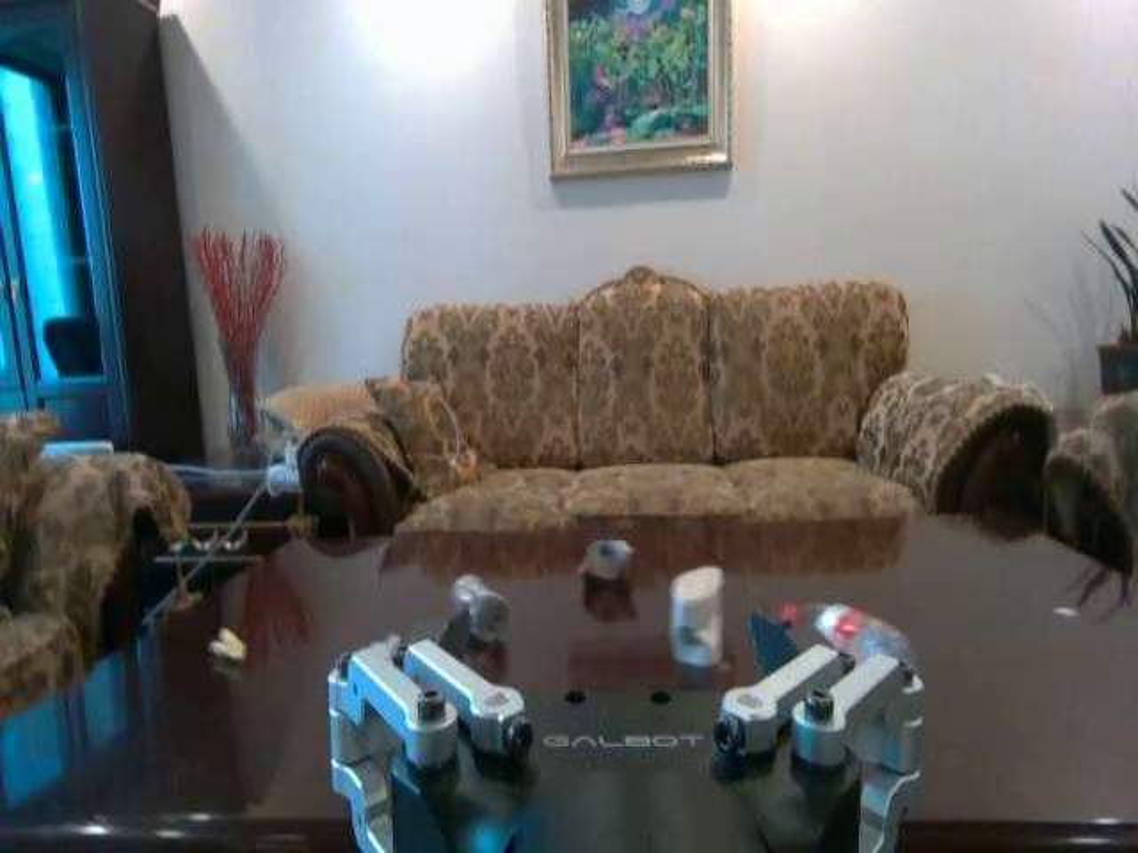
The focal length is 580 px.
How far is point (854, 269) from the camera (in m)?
2.458
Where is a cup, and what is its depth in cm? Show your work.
Position in the image: (696, 613)
Edge pixels: (671, 616), (721, 616)
Apparent span = 721 - 671 = 50 px
Physical span ≈ 6.8 cm
Depth = focal length * physical span / apparent span = 580 * 6.8 / 50 = 78.9 cm
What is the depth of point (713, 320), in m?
2.286
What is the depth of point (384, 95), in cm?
257.7
